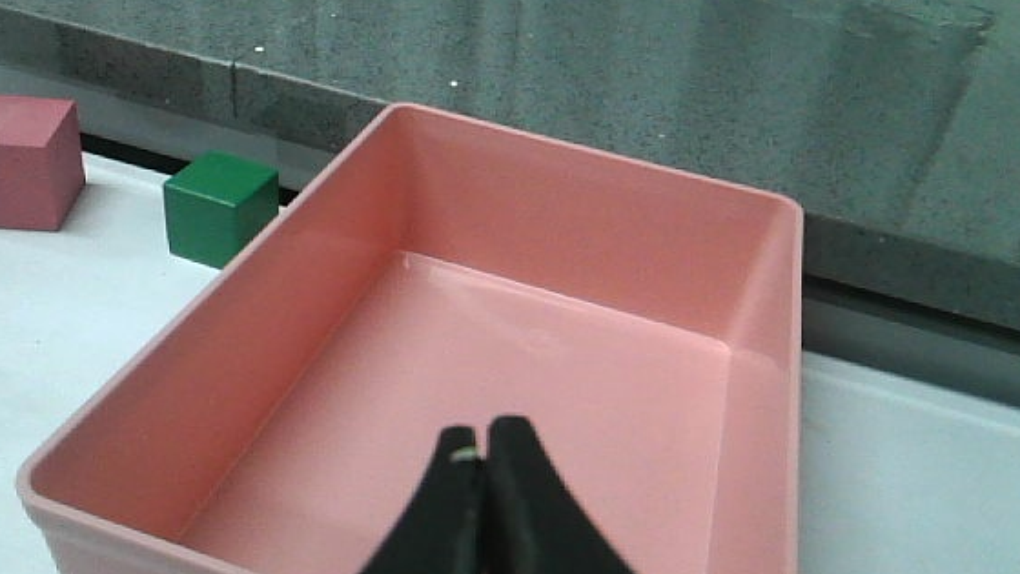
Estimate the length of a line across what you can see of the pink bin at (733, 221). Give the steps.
Real span ≈ 26.4 cm
Edges: (86, 404), (798, 404)
Apparent span = 798 - 86 = 712 px
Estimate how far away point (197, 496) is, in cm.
38.2
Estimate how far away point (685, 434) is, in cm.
46.2
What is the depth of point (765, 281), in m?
0.481
